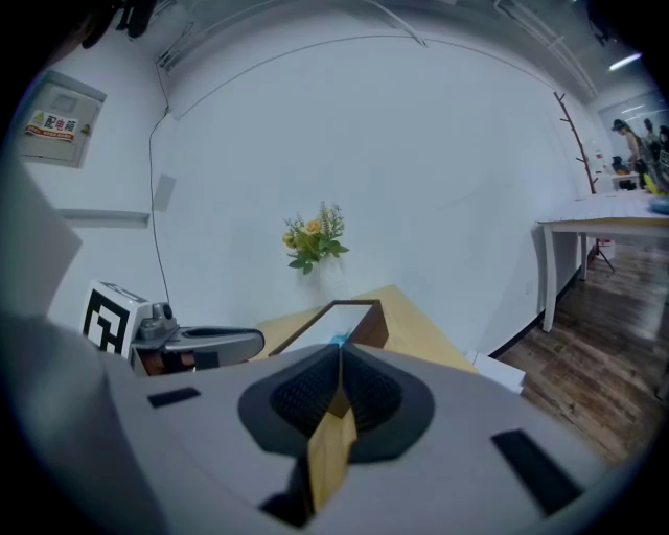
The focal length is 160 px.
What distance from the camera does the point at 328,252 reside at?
1.412 ft

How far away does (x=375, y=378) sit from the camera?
66mm

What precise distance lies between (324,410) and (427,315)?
0.647 meters

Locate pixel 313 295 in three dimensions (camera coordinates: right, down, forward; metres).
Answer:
(-0.094, 0.116, 0.609)

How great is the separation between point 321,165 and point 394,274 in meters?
0.500

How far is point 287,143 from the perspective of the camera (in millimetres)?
535

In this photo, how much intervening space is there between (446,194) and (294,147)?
2.096ft

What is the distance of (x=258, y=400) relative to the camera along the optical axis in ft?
0.132

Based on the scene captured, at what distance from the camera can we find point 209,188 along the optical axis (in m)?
0.575

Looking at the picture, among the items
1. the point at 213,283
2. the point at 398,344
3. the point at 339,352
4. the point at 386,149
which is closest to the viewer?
the point at 339,352

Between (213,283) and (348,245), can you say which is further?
(213,283)

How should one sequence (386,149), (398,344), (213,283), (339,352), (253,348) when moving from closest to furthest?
(339,352) → (253,348) → (398,344) → (386,149) → (213,283)

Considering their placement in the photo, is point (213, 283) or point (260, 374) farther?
point (213, 283)

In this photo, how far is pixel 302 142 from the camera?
20.95 inches

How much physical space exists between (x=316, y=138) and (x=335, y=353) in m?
0.717

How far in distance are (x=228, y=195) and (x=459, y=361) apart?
89.9 cm

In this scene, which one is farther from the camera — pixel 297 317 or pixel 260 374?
pixel 297 317

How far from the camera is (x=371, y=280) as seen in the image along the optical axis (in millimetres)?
584

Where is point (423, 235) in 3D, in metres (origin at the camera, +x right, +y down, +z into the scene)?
(0.330, -0.115, 0.551)

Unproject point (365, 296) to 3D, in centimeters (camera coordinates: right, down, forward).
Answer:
(10.3, 11.1, 56.2)

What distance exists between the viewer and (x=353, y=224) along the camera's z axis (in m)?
0.563

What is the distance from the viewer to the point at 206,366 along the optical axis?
10.6 centimetres

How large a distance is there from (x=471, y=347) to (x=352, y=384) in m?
0.907
